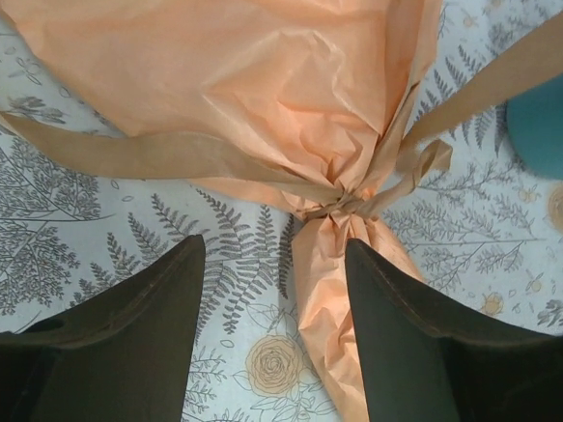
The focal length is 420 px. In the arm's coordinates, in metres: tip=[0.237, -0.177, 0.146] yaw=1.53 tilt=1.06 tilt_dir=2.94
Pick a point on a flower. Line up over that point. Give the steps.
Flower: at (276, 354)
Spot straight below the gripper: (224, 256)
Gap right in the picture ≈ 0.037 m
Gap up in the picture ≈ -0.067 m
Picture right, in the arm's axes = (cos(yaw), sin(yaw)) = (cos(1.53), sin(1.53)) = (0.041, 0.999)
Picture up, in the arm's axes = (-sin(yaw), cos(yaw)) = (-0.999, 0.041)
Move = gap right · picture right + gap up · picture up = 0.037 · (0.041, 0.999) + (-0.067) · (-0.999, 0.041) = (0.068, 0.034) m
New position = tip + move = (0.237, -0.177) + (0.068, 0.034) = (0.305, -0.143) m
Length of the move = √(0.068² + 0.034²) = 0.076 m
Lined up to begin with (within 0.02 m)? 0.076 ≥ 0.02, so no
